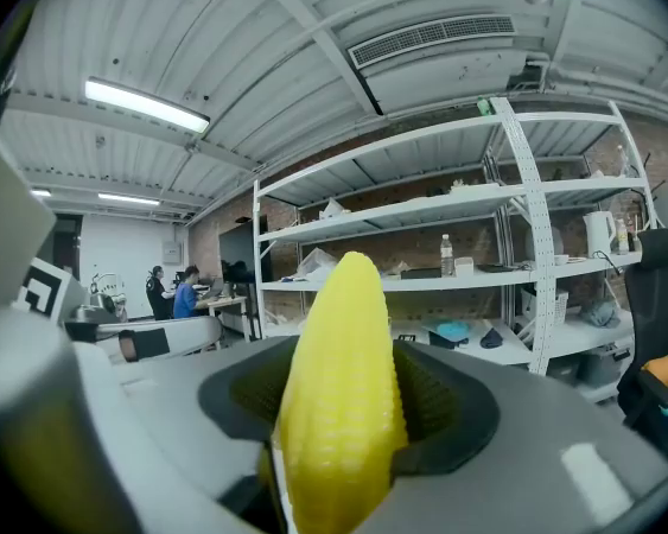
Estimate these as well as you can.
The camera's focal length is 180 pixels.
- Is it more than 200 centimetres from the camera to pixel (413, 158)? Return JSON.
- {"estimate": false}
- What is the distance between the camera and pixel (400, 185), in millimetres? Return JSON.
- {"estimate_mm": 1378}
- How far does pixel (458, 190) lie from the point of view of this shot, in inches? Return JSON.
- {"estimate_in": 27.3}
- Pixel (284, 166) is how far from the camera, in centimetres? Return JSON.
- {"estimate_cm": 211.4}
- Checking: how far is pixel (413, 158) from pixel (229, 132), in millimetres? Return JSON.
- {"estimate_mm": 2152}
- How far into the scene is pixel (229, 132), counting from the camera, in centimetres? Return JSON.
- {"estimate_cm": 168.9}
